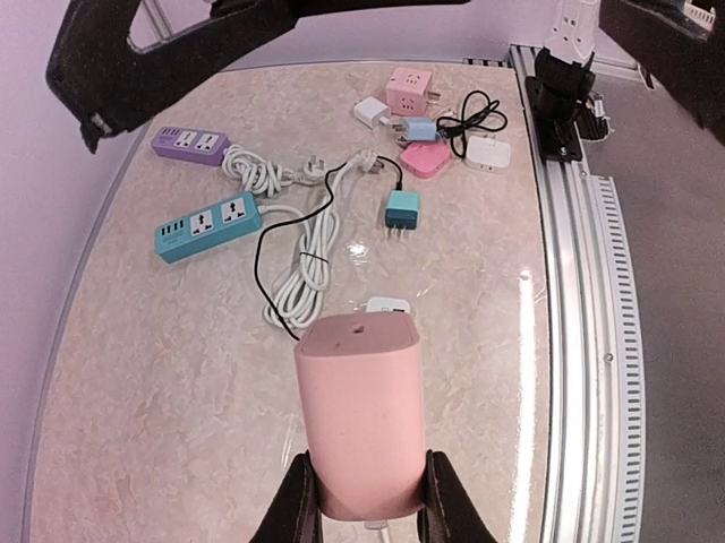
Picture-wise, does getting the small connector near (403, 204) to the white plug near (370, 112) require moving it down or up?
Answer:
Up.
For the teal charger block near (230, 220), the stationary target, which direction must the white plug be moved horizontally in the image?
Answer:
Left.
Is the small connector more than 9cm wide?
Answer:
No.
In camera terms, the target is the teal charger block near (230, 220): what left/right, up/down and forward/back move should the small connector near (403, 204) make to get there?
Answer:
Left: 23.3cm / down: 1.6cm / forward: 1.7cm.
